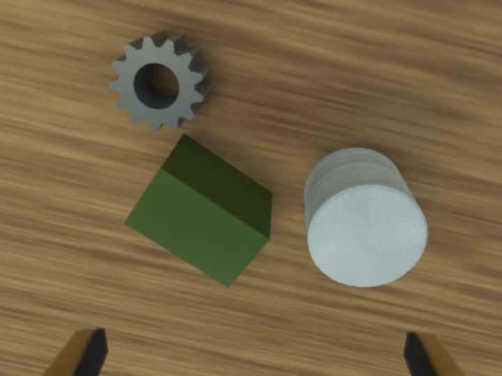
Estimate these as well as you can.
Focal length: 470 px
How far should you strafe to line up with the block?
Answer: 18 mm left.
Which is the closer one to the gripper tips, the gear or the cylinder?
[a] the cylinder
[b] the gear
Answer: a
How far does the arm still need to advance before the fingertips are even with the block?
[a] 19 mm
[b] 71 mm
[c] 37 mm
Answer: b
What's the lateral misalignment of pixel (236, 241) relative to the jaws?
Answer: 7 mm left.
